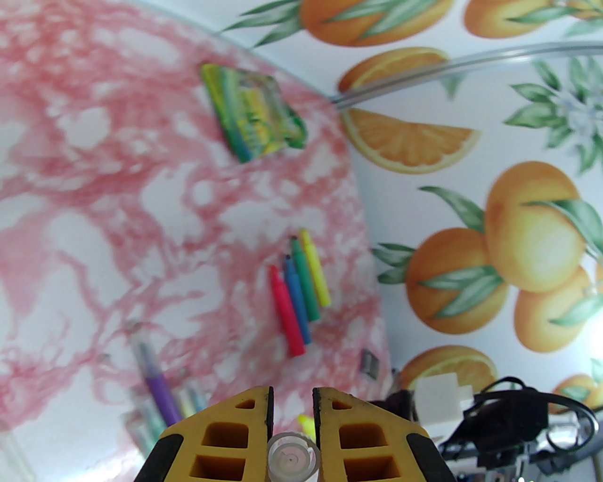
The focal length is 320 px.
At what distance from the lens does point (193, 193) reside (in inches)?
11.54

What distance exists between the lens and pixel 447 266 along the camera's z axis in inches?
27.34

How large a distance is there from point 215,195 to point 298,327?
0.598 feet

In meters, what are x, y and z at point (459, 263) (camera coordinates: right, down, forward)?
(0.393, 0.049, 0.678)

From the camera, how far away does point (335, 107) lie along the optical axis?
0.72 meters

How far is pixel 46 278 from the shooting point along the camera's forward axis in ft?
0.53

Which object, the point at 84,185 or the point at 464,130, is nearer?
the point at 84,185

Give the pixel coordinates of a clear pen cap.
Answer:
(292, 458)

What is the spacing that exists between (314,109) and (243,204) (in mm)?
339

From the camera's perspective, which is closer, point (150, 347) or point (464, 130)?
point (150, 347)

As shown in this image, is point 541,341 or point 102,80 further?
point 541,341

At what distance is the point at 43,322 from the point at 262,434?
17.8cm

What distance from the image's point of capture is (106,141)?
0.21 metres

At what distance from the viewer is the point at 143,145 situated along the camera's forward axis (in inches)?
9.76

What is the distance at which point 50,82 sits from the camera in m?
0.17

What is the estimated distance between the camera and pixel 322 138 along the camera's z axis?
597 millimetres

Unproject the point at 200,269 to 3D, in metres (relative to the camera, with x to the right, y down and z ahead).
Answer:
(-0.084, 0.025, 0.286)

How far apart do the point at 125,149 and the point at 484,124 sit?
0.72 meters
